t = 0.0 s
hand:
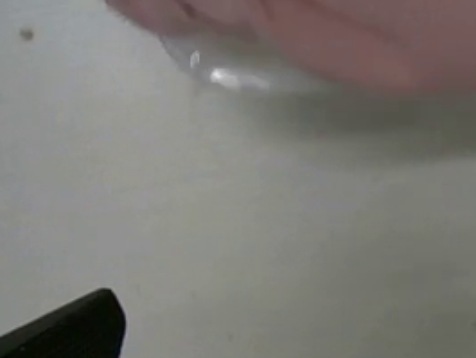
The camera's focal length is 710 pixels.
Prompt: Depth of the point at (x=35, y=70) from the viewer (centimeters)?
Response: 36.9

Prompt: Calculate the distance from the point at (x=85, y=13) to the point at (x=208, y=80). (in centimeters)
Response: 6.7

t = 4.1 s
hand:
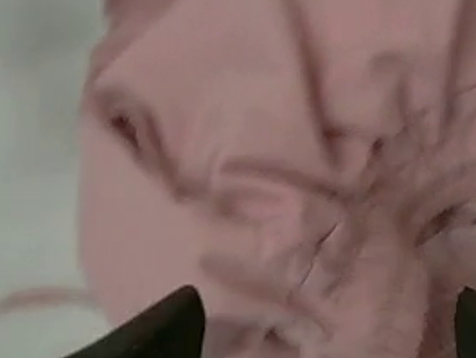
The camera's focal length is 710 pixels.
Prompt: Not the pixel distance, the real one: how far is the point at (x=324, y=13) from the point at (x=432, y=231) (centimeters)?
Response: 10.0

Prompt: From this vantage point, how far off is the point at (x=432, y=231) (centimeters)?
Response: 28.9

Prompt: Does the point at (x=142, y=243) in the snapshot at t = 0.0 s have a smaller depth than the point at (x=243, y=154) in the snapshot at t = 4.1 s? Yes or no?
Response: no

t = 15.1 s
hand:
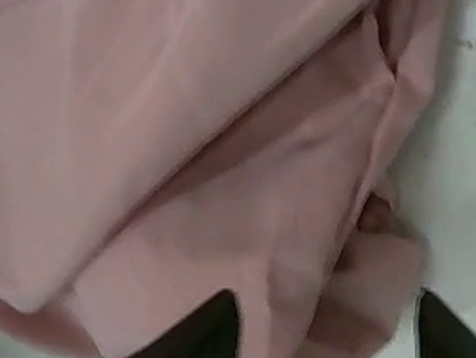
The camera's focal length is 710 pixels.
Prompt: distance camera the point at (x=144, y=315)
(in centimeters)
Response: 22.1

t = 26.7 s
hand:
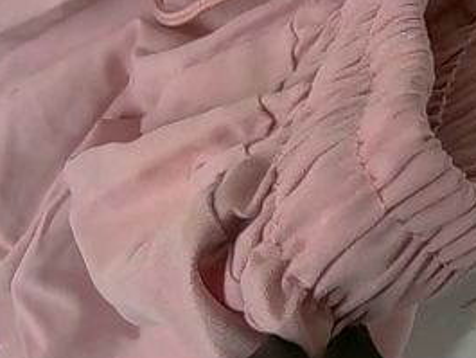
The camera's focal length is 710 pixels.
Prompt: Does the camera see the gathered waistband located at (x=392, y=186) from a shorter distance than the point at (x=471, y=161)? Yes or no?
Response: yes

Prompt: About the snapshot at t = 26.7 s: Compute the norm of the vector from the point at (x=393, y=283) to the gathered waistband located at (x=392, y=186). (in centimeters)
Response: 1.8

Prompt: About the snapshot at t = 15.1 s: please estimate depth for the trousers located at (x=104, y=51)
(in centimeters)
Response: 20.7

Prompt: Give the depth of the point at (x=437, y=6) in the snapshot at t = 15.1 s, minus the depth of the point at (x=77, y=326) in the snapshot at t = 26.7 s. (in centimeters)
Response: -17.5

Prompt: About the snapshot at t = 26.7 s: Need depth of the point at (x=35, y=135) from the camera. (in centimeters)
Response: 31.4

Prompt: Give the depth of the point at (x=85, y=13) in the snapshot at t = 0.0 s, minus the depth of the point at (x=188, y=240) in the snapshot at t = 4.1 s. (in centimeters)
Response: 9.3

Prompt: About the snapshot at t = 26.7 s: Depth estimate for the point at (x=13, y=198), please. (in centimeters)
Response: 33.9

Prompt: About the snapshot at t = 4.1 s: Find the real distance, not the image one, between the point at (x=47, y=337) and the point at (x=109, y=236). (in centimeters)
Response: 22.0

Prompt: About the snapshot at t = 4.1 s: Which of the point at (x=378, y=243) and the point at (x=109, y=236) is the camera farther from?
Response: point at (x=109, y=236)

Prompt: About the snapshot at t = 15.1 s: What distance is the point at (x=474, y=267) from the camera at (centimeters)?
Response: 23.5

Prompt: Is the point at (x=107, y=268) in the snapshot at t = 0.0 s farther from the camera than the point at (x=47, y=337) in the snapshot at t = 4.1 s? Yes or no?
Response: no

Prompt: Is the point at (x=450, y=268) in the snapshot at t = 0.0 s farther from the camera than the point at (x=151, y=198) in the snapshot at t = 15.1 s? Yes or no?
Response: yes

